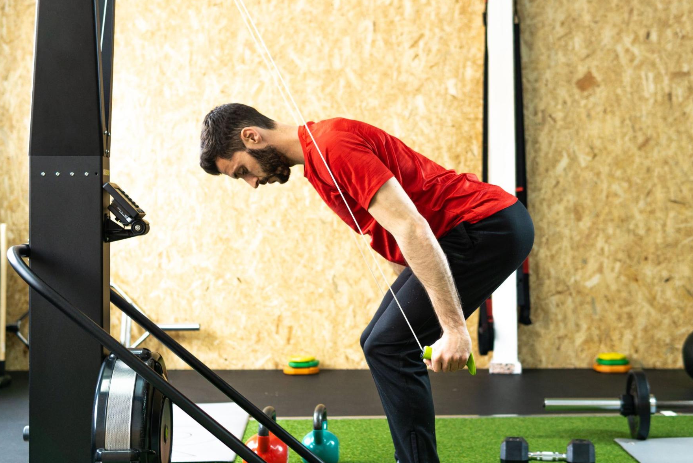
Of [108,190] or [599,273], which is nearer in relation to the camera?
[108,190]

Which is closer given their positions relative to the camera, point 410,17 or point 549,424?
point 549,424

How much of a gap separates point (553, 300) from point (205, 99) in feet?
8.02

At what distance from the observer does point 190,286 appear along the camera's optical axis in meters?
4.19

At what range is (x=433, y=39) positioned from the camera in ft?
13.6

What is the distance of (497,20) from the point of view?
403 cm

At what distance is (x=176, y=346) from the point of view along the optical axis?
1.92 metres

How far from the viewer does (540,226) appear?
4.19m

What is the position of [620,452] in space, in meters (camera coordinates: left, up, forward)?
(-1.02, -0.82, 2.55)

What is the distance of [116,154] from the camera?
418cm

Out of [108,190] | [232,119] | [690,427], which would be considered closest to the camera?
[108,190]

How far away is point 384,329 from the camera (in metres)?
1.83

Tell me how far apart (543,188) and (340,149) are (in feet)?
9.24

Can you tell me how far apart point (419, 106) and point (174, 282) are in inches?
72.3

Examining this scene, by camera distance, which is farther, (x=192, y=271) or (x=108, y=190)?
(x=192, y=271)

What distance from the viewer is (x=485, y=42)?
4111mm

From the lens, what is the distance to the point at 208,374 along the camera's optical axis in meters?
1.92

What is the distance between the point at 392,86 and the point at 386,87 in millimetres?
42

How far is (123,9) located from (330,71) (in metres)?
1.30

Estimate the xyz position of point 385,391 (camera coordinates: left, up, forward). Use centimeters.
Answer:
(-10, -43, 184)

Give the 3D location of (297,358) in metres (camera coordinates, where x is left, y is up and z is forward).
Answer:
(0.29, -0.75, 4.08)

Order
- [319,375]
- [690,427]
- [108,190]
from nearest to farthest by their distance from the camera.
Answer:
[108,190] < [690,427] < [319,375]

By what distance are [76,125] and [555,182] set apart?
3255mm
